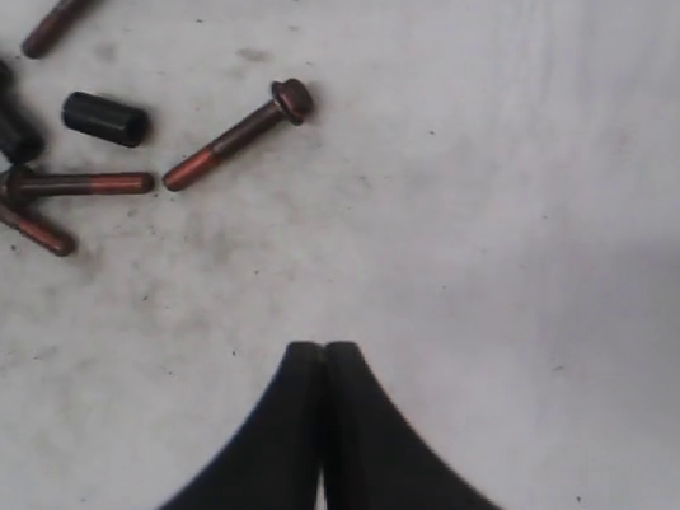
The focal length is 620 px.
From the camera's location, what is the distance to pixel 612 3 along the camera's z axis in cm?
22.0

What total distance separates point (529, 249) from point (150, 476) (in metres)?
0.190

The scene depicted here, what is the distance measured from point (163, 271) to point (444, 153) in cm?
13.3

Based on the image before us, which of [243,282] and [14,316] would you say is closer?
[243,282]

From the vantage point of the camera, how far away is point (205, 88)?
10.48 inches

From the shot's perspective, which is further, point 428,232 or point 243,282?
point 243,282

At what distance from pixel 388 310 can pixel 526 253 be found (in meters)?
0.057

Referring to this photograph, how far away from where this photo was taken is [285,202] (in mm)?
258

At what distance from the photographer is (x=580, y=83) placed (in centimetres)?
22.4

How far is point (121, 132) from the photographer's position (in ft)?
0.862

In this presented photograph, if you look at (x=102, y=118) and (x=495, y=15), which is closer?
(x=495, y=15)

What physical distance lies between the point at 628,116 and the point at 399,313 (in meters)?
0.109

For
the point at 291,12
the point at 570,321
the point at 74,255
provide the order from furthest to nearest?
the point at 74,255 → the point at 291,12 → the point at 570,321

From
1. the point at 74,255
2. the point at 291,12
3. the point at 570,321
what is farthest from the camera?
the point at 74,255

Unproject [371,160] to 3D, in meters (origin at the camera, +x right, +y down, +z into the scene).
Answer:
(0.013, -0.038, 0.247)

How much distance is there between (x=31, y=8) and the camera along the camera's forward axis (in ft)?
0.952

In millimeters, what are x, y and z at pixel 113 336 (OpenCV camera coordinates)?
(-103, 37, 285)

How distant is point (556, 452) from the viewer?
0.768 feet

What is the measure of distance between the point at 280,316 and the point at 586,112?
5.59 inches

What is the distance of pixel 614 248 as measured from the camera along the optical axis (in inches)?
8.83

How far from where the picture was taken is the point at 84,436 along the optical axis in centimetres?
29.2

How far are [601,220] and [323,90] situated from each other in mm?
117

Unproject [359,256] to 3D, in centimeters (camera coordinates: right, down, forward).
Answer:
(0.8, 0.0, 25.1)
